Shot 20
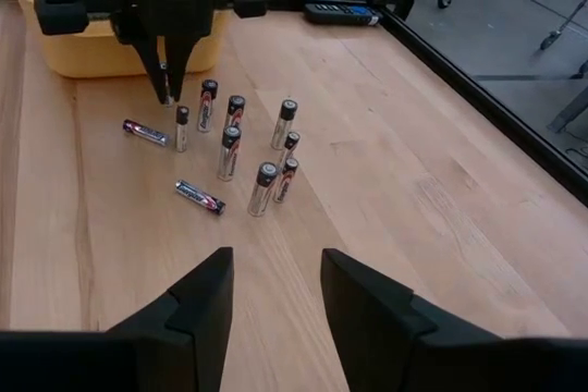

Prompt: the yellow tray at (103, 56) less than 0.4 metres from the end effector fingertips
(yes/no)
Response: yes

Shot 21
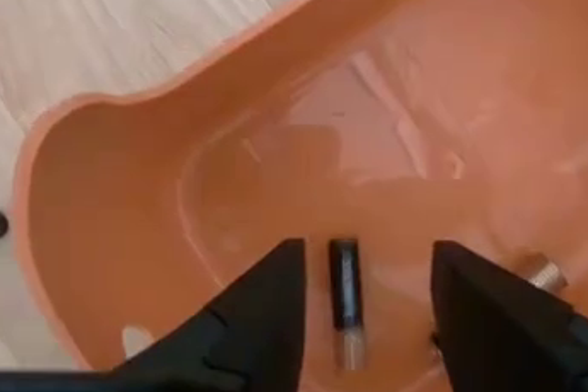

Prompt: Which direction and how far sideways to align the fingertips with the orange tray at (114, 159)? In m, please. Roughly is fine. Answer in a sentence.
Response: The side offset from the fingertips to the orange tray at (114, 159) works out to 0.06 metres left.

